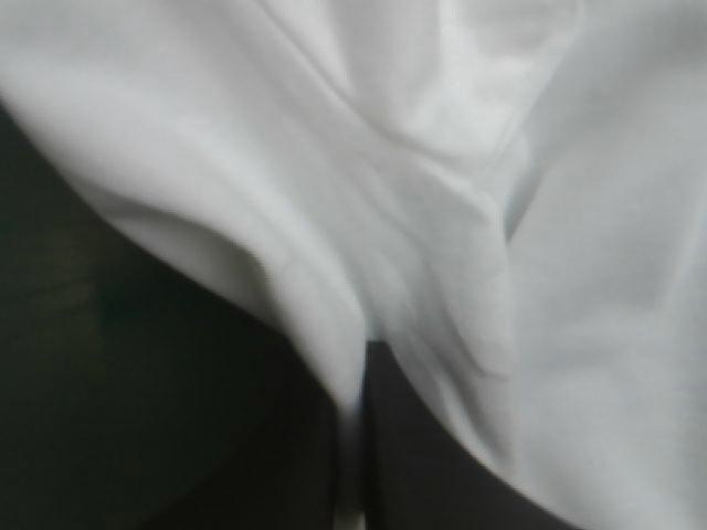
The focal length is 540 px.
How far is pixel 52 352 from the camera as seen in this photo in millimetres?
116

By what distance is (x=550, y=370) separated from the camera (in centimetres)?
12.9

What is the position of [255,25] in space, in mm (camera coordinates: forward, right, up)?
(105, -18, 41)

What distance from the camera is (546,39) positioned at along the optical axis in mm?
120

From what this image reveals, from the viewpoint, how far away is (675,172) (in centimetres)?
12.6

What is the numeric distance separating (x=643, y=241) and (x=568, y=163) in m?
0.025

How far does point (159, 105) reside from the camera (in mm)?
106

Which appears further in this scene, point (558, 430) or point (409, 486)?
point (558, 430)

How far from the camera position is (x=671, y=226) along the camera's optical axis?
0.127 metres

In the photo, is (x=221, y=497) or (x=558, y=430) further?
(x=558, y=430)

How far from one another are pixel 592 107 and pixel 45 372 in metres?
0.134

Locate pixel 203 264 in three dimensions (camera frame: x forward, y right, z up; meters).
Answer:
(0.111, -0.029, -0.005)

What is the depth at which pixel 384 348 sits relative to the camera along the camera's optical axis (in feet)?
0.368

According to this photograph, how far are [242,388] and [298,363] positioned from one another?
0.018 meters

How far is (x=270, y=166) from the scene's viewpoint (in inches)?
4.42

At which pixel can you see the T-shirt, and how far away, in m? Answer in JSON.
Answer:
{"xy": [419, 253], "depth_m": 0.120}

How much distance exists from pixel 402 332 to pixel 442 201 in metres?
0.031
